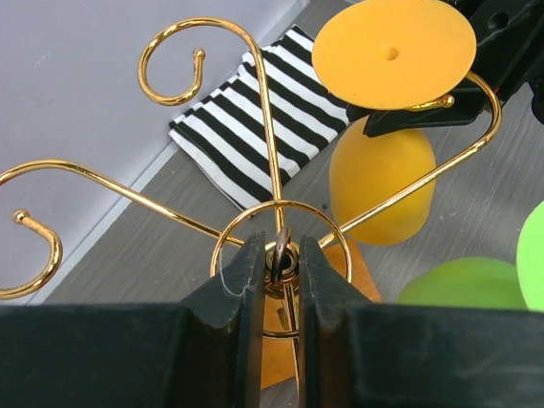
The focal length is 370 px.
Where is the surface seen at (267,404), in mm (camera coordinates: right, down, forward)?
(-5, 223, 415)

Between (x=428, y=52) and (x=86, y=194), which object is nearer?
(x=428, y=52)

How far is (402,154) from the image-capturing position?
0.745ft

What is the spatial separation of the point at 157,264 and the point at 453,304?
1.272 ft

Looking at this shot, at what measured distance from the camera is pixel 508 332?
3.3cm

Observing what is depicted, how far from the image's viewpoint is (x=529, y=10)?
17.4 cm

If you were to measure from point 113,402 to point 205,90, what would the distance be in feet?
1.990

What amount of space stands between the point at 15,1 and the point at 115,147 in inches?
8.09

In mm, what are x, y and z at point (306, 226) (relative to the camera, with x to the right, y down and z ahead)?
(46, 30, 494)

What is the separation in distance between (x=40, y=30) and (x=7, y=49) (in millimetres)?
35

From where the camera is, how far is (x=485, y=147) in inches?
20.39

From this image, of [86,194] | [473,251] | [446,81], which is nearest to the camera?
[446,81]

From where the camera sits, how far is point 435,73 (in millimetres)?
167

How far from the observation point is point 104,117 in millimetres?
459

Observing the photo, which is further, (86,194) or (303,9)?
(303,9)

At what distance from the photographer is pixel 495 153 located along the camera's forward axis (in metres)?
0.513

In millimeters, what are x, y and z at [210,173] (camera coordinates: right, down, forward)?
(-86, -43, 528)

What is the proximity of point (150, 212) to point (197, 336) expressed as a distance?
50.6cm

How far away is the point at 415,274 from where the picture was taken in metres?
0.457

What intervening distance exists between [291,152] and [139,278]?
26.5 cm

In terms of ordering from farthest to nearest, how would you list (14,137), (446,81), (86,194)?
(86,194) > (14,137) > (446,81)

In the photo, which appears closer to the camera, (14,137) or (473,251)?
(14,137)

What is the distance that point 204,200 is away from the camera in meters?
0.524
